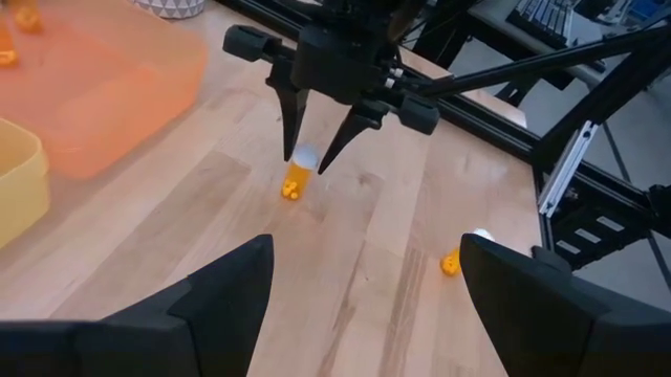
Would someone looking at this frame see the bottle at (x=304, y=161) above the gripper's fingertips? Yes.
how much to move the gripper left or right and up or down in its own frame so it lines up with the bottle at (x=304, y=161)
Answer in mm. Left 42 mm and down 26 mm.
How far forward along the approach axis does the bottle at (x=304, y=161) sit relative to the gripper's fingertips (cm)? 20.7 cm.
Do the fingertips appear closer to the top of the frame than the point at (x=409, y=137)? No.
